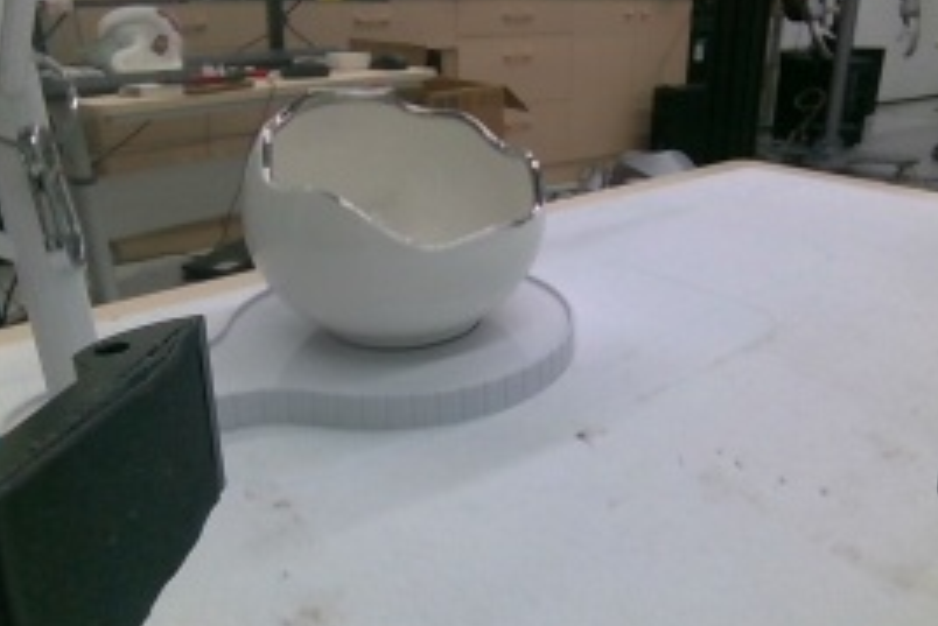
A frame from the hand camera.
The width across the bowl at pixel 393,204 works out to 12 centimeters.
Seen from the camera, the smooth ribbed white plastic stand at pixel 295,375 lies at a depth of 31 centimeters.
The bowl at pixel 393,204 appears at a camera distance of 39 centimeters.
